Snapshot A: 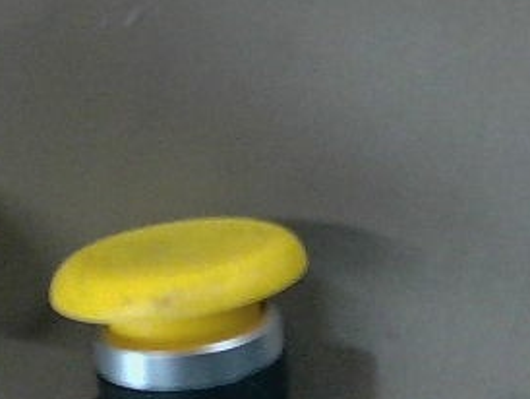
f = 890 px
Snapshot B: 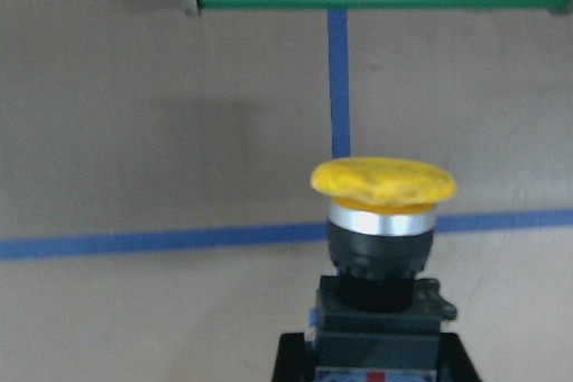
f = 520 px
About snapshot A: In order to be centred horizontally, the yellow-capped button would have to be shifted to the right.
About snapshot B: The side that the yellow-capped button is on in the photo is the right.
